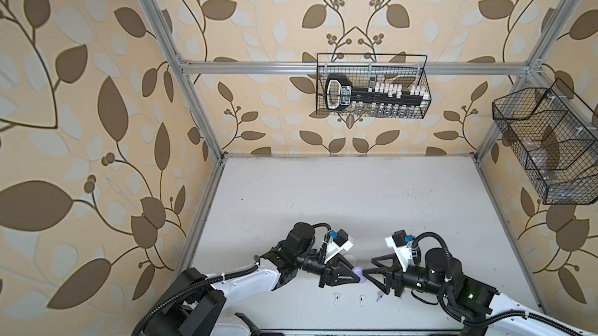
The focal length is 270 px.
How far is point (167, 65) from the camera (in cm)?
90.9
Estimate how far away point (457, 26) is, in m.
0.843
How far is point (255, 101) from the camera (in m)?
1.053
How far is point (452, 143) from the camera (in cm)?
120.2
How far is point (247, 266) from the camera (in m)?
0.572
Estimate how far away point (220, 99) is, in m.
1.043
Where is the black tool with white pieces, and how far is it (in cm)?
(340, 93), 84.7 cm
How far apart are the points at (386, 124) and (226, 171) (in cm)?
71.8
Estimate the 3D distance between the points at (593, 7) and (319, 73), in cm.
77.2
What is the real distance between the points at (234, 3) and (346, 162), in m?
0.694
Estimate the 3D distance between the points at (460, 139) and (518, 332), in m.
0.847
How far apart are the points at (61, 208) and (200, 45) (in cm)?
61.6
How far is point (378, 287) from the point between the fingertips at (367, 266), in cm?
6.9
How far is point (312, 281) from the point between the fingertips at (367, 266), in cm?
14.9
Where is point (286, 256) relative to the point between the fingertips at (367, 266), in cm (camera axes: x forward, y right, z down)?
-3.9, -20.8, -3.7
